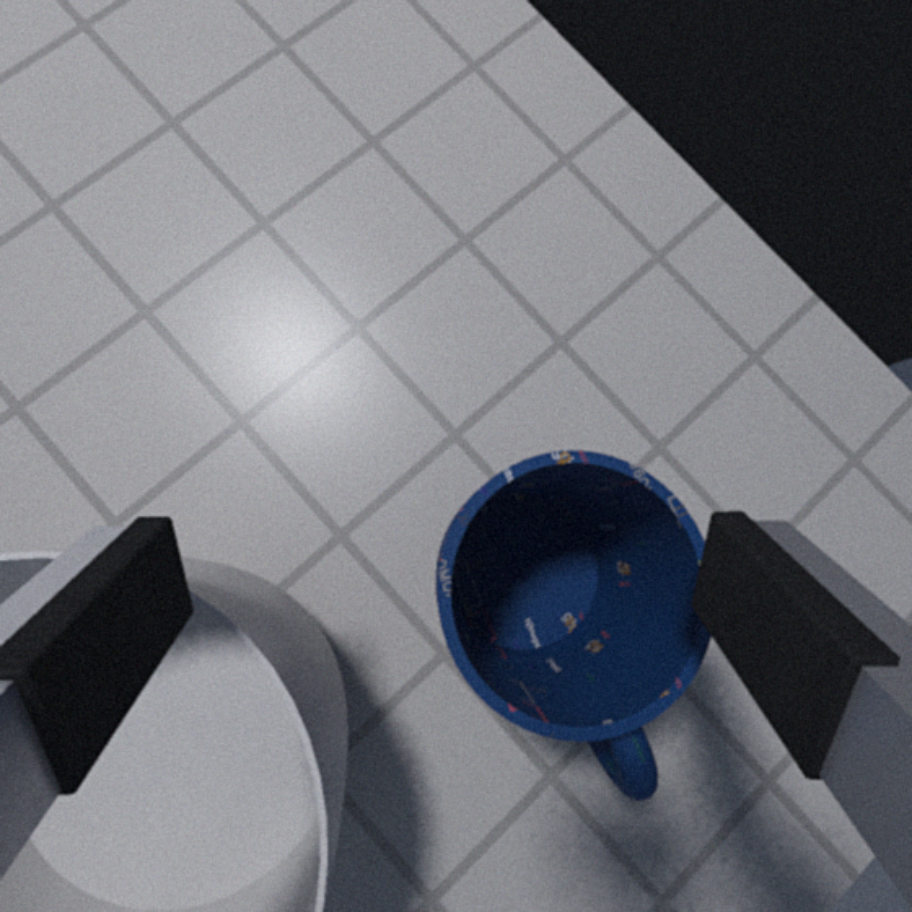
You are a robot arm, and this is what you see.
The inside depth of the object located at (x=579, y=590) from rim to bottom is 7.3 cm.
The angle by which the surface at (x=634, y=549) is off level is 88 deg.
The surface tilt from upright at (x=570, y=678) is 2 deg.
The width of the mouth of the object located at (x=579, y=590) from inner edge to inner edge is 6.5 cm.
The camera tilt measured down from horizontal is 81 deg.
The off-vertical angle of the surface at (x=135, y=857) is 90 deg.
